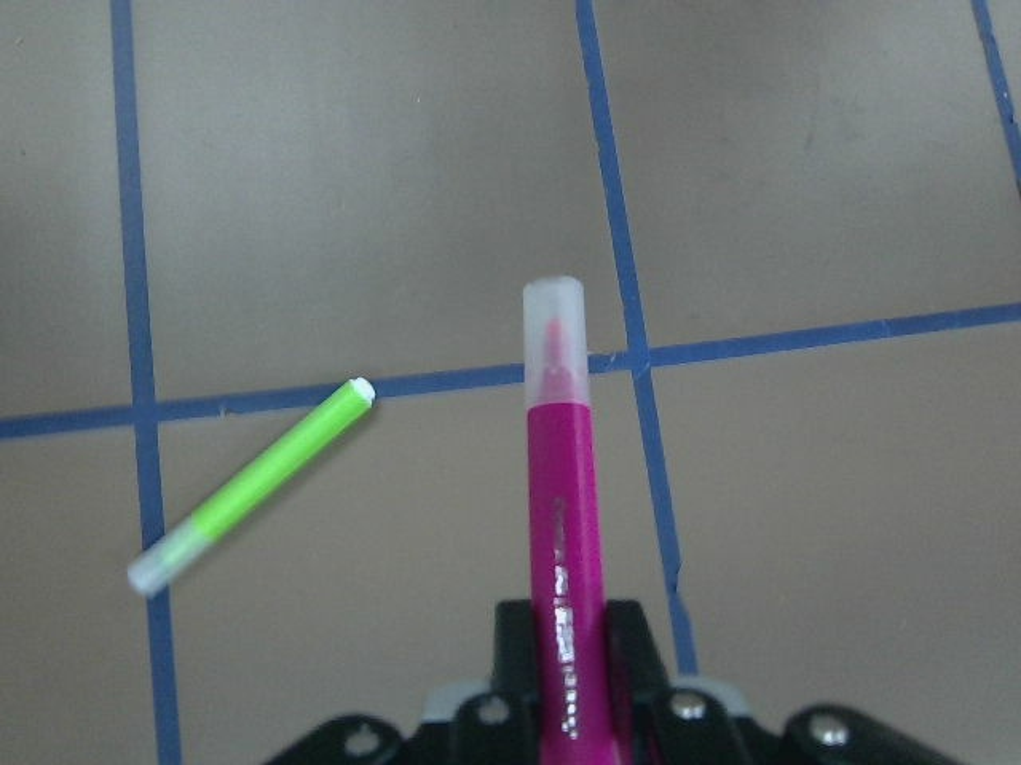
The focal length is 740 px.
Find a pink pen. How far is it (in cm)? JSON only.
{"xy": [568, 604], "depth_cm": 14.9}
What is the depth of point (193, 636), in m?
0.33
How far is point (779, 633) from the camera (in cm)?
36.3
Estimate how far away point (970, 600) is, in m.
0.38
